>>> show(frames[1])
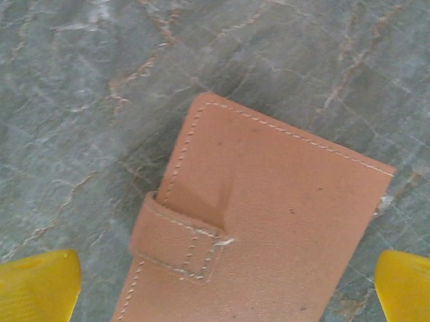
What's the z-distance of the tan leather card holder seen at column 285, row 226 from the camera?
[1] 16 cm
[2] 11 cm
[2] 11 cm
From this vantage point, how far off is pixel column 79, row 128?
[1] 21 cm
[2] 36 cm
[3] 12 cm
[3] 12 cm
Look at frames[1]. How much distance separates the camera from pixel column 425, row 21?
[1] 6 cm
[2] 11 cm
[2] 11 cm
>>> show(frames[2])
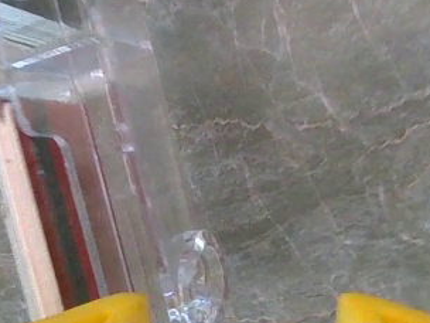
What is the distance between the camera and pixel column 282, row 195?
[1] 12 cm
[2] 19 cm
[2] 19 cm
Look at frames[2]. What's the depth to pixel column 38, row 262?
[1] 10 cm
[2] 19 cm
[1] 10 cm
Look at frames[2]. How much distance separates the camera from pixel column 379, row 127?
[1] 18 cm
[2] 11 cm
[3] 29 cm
[1] 18 cm
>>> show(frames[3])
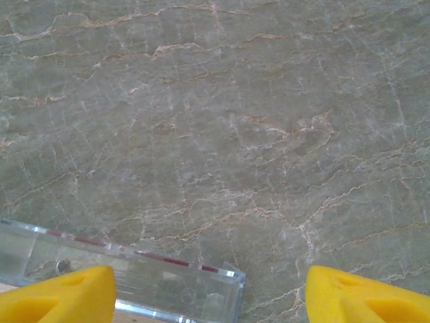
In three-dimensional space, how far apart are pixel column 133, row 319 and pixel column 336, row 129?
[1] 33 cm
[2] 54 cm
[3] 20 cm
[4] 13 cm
[3] 20 cm
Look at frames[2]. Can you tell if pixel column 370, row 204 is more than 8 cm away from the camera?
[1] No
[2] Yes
[2] Yes
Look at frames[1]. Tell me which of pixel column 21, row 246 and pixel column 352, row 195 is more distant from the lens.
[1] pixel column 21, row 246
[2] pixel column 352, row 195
[1] pixel column 21, row 246
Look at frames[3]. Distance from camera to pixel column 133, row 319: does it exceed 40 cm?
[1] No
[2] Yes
[1] No
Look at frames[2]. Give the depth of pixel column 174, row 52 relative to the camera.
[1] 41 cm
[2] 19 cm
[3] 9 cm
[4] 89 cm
[2] 19 cm
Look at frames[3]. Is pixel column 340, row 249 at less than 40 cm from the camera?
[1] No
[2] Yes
[2] Yes
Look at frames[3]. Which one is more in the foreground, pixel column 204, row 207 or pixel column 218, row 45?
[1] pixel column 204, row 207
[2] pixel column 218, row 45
[1] pixel column 204, row 207
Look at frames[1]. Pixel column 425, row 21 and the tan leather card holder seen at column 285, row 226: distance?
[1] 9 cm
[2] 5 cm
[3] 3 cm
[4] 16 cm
[1] 9 cm
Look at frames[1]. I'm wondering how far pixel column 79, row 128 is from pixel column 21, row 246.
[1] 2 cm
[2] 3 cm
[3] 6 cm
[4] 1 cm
[3] 6 cm
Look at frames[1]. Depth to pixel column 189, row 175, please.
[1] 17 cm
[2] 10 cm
[2] 10 cm
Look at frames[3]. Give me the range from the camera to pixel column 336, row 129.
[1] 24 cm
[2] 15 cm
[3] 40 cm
[1] 24 cm
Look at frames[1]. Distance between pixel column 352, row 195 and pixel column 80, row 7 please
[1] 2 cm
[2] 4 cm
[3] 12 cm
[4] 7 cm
[3] 12 cm
